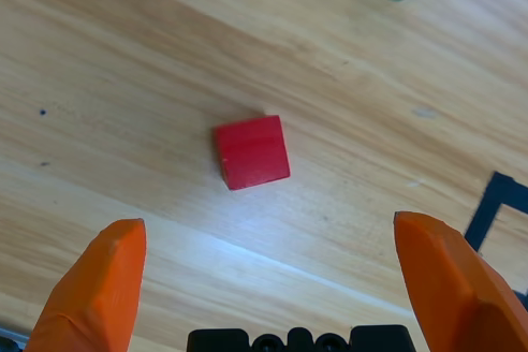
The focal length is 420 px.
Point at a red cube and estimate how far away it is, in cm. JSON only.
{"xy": [251, 147], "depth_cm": 26.2}
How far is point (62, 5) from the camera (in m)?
0.266
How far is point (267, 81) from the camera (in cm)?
29.4
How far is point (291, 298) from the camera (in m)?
0.328
